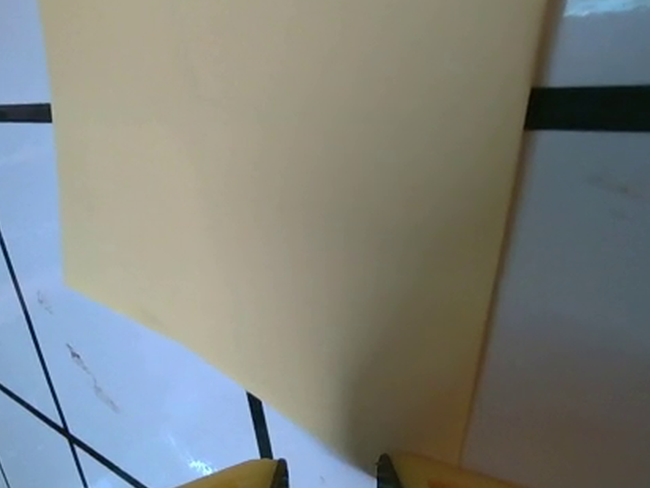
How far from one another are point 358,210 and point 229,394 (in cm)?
5.5

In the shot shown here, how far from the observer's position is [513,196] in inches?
2.53

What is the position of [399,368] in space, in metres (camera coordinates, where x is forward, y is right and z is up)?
(0.084, 0.010, -0.017)

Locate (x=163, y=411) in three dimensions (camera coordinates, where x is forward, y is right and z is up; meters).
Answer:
(0.140, -0.037, -0.038)

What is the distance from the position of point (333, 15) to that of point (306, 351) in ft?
0.16

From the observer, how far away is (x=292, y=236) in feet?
0.29

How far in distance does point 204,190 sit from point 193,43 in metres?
0.02

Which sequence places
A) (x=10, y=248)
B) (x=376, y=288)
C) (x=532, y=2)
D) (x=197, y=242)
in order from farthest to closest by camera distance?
1. (x=10, y=248)
2. (x=197, y=242)
3. (x=376, y=288)
4. (x=532, y=2)

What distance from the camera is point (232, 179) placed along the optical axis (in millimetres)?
93

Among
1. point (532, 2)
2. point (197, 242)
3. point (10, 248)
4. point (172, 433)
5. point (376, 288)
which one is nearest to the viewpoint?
point (532, 2)

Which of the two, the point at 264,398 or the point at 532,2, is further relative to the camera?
the point at 264,398

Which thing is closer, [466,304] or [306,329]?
[466,304]

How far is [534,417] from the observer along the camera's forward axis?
0.07 m

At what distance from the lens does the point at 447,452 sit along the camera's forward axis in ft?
0.27

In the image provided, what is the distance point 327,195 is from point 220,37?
26 mm

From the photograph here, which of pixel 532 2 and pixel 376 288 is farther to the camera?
pixel 376 288

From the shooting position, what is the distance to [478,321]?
7.2 cm

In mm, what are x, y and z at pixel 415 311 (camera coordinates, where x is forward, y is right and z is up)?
(78, 11, -9)

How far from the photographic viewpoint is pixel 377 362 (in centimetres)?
8.6

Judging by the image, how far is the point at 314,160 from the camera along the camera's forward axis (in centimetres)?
8.1

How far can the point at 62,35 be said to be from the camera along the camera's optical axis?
112 millimetres

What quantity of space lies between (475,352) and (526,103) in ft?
0.10

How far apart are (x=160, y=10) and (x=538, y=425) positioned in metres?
0.08
